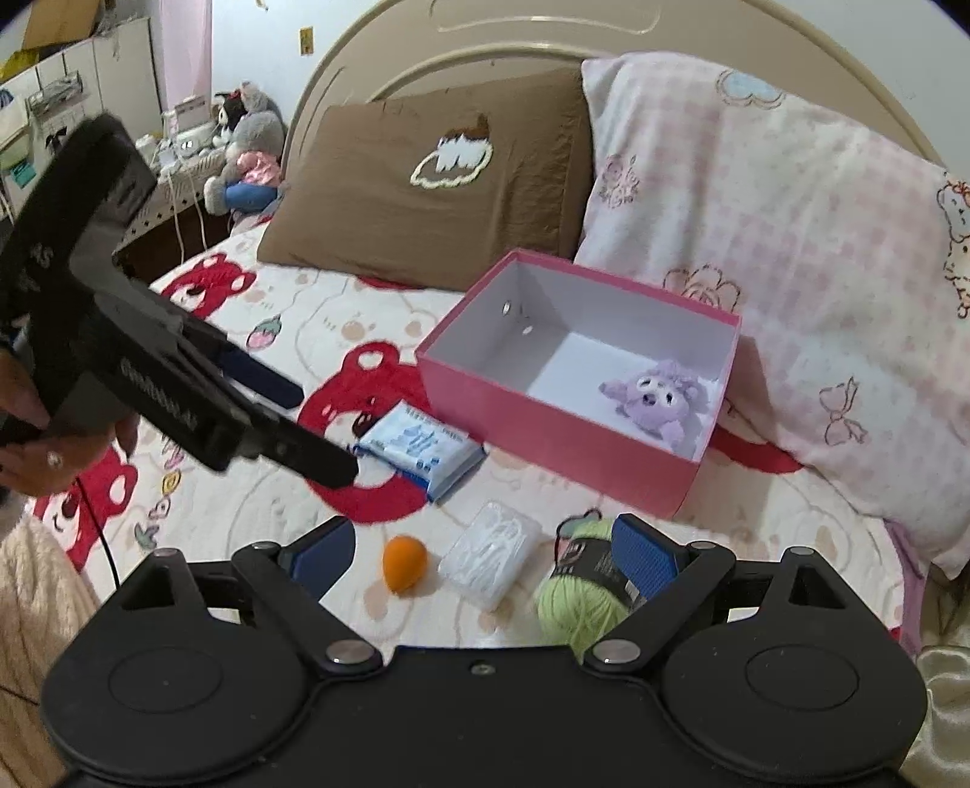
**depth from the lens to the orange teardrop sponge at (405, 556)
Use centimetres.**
37.3 cm, roughly.

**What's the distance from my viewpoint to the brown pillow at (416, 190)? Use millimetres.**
Depth: 624 mm.

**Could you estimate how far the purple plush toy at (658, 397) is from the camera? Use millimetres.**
That's 448 mm.

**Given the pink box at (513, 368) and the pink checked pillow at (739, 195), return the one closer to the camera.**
Going with the pink checked pillow.

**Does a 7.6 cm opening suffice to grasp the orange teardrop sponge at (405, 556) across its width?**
Yes.

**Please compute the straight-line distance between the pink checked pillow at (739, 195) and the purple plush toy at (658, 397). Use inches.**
Looks like 9.6 in.

